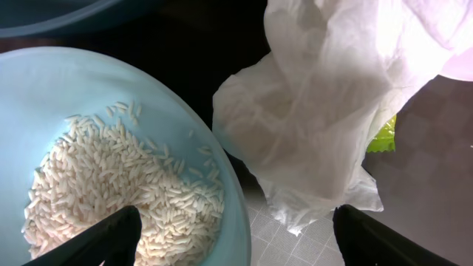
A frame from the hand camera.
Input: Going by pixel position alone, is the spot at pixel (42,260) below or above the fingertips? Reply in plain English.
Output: The spot at pixel (42,260) appears below the fingertips in the image.
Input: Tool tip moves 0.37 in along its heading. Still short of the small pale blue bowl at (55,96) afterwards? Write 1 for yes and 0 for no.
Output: 1
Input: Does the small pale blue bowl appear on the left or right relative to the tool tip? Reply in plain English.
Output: In the photo, the small pale blue bowl is found to the left of the gripper.
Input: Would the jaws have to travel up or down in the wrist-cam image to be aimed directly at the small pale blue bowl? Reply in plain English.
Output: In the wrist camera image, pointing straight at the small pale blue bowl requires the gripper to move up.
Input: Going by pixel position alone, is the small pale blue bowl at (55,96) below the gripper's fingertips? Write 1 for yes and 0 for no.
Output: 0.
